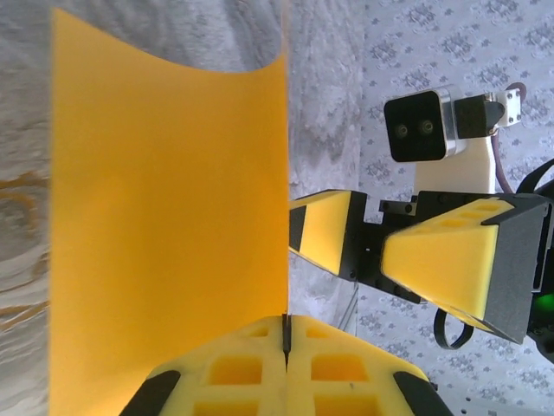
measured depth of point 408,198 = 661 mm
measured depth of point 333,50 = 428 mm
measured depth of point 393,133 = 222 mm
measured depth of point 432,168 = 216 mm
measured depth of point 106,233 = 132 mm
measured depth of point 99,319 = 130 mm
